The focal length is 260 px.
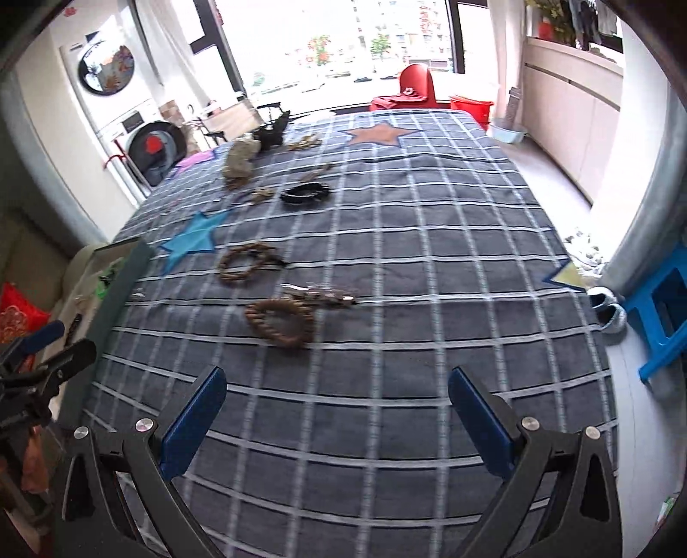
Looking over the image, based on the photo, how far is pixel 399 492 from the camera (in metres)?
0.117

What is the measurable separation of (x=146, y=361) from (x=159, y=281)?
4.40 inches

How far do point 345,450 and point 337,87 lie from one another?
2260mm

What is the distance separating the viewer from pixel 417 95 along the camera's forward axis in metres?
1.286

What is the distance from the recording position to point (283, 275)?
0.233 meters

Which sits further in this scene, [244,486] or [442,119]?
[442,119]

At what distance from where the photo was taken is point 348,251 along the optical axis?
0.234m

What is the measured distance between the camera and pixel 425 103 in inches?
48.57

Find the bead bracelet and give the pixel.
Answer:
(281, 322)

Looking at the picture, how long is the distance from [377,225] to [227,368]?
0.184 metres

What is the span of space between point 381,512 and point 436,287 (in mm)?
162

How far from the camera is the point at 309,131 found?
46.3 cm

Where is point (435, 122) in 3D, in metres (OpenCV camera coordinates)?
(0.188, -0.325, 0.399)

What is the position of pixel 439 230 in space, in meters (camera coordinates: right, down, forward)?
(0.095, -0.058, 0.227)

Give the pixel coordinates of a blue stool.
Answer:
[661,318]

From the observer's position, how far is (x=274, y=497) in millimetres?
126

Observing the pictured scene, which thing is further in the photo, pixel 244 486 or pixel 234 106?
pixel 234 106

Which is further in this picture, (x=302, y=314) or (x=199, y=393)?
(x=302, y=314)

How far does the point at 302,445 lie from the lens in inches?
5.72
